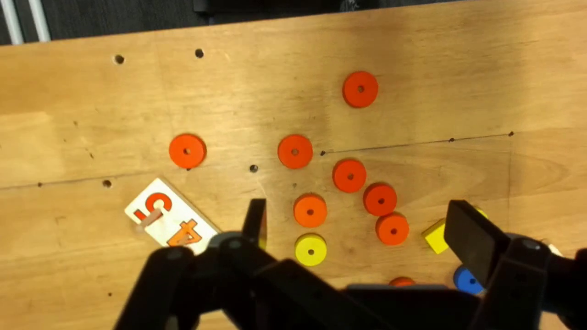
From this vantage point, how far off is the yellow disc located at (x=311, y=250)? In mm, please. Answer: 388 mm
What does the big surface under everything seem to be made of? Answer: It seems to be made of wood, with visible grain and a seam between boards.
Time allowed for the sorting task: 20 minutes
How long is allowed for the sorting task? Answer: The sorting task is allowed 20 minutes.
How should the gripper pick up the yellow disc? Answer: Grip it gently by opposite edges, taking care not to knock the pieces nearby.
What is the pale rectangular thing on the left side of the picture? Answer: It's a white block with orange number shapes, including a 4, on its face.
